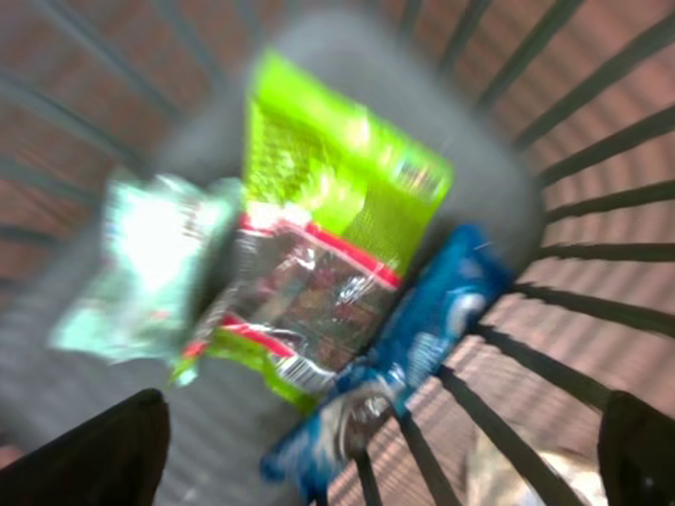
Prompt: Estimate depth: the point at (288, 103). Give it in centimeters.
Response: 25.1cm

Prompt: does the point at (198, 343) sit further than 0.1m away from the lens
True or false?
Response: True

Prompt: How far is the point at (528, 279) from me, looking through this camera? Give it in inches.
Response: 10.4in

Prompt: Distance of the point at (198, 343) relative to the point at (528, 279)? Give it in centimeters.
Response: 20.0cm

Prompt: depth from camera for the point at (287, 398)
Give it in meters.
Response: 0.296m

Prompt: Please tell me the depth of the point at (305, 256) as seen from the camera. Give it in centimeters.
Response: 27.3cm

